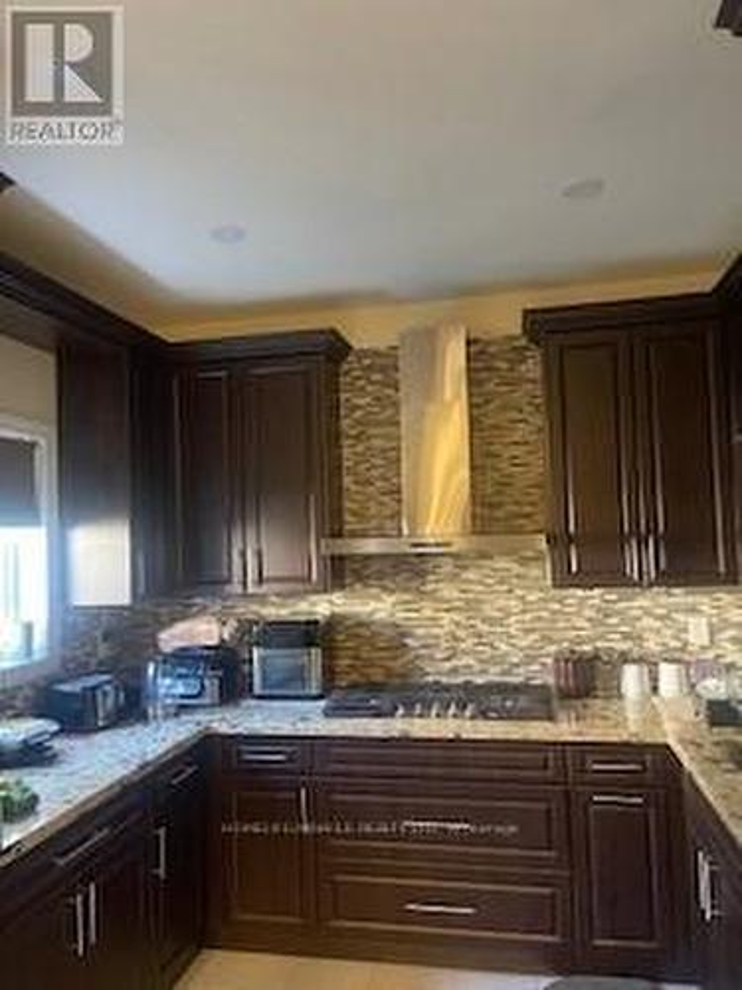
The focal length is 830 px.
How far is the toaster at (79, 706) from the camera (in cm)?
324.0
